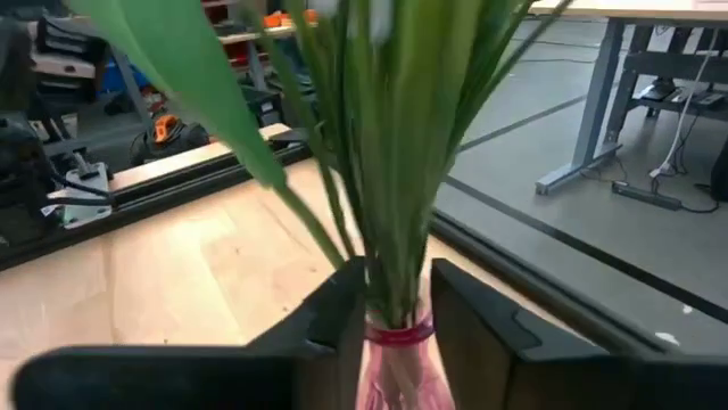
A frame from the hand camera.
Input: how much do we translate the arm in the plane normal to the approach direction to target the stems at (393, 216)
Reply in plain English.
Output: Just 0.3 cm to the left and 2.0 cm up.
